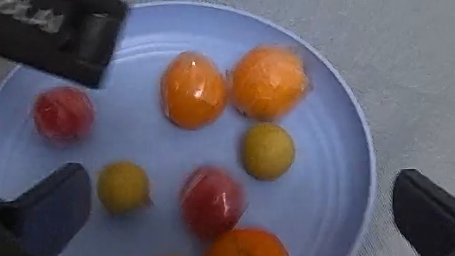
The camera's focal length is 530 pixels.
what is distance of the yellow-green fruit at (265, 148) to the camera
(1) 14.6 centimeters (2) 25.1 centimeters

(2)

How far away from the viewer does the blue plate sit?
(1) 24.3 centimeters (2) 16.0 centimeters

(1)

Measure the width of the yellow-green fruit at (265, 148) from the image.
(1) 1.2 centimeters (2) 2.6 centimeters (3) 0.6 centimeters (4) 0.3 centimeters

(2)

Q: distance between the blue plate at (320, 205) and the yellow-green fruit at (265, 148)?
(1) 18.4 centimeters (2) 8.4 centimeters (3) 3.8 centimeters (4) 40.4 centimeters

(3)

